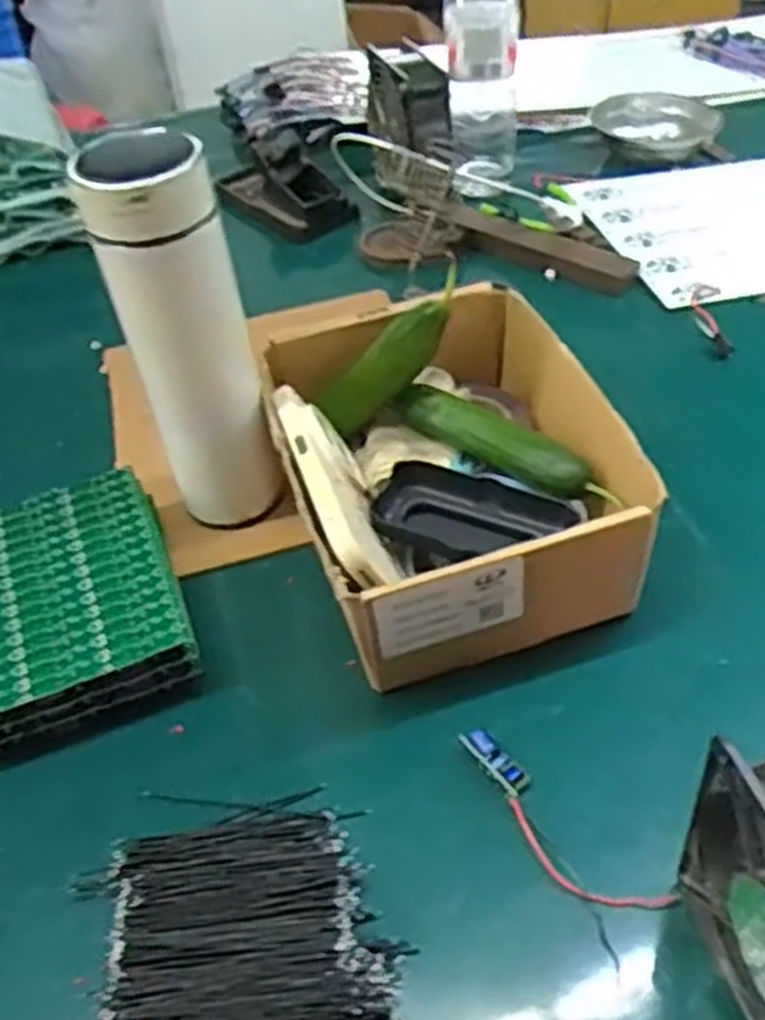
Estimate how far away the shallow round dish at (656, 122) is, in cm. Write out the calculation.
Edges: (589, 112), (719, 134)
True size ≈ 13.2 cm
Size in the image = √((719 − 589)² + (134 − 112)²) = 132 px
Focal length ≈ 940 px
Depth = focal length × true size ÷ size in the image = 940 × 13.2 ÷ 132 = 94.0 cm
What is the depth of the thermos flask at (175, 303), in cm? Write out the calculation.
Edges: (120, 128), (240, 527)
True size ≈ 23.4 cm
Size in the image = √((240 − 120)² + (527 − 128)²) = 417 px
Depth = focal length × true size ÷ size in the image = 940 × 23.4 ÷ 417 = 52.7 cm
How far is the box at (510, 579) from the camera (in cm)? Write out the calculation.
Edges: (395, 303), (513, 654)
True size ≈ 21.5 cm
Size in the image = √((513 − 395)² + (654 − 303)²) = 370 px
Depth = focal length × true size ÷ size in the image = 940 × 21.5 ÷ 370 = 54.6 cm
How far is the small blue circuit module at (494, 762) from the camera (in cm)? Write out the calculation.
Edges: (466, 733), (523, 791)
True size ≈ 4.0 cm
Size in the image = √((523 − 466)² + (791 − 733)²) = 81 px
Depth = focal length × true size ÷ size in the image = 940 × 4.0 ÷ 81 = 46.4 cm
